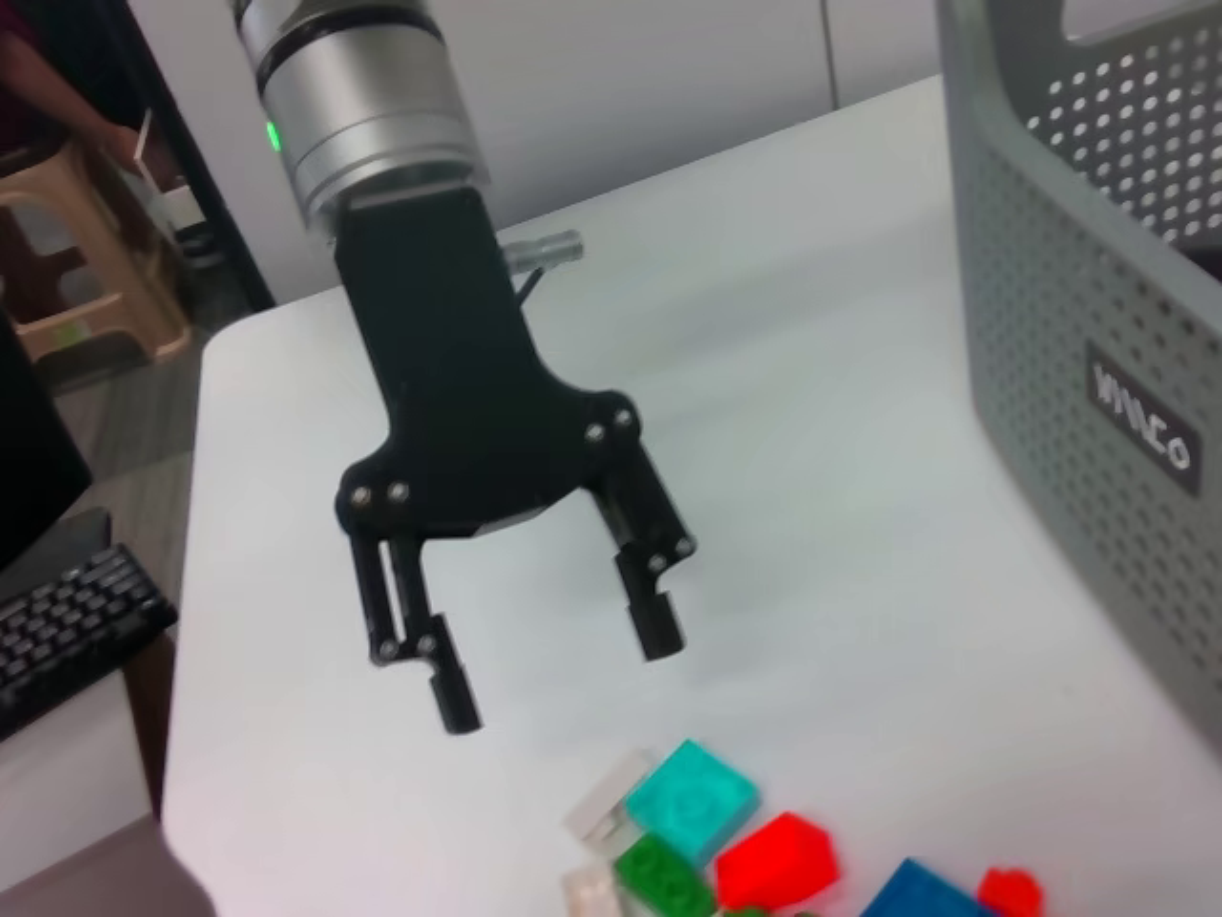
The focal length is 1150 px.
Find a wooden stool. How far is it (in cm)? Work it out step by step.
Location: (65, 180)
Edge pixels: (62, 139), (101, 332)
Apparent span = √((101 − 62)² + (332 − 139)²) = 197 px
True span ≈ 34.2 cm
Distance = focal length × true span / apparent span = 1150 × 34.2 / 197 = 199.6 cm
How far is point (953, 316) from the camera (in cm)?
53.3
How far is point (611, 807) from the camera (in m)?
0.371
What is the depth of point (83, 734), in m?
0.764
